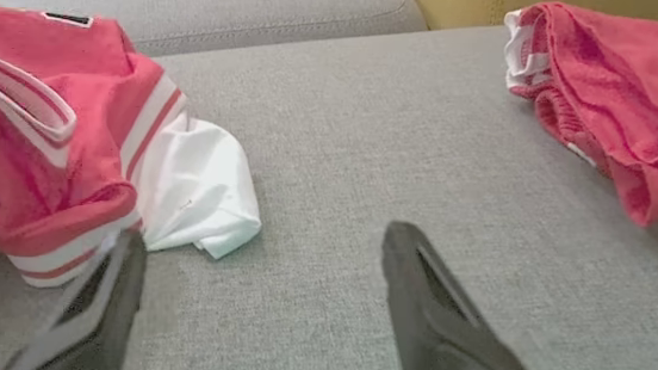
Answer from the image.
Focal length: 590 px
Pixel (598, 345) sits 20.9 centimetres from the camera.
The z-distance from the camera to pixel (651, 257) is 24.4 centimetres.
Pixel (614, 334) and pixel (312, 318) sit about 10.3 centimetres from each other.
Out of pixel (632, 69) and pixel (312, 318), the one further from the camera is pixel (632, 69).
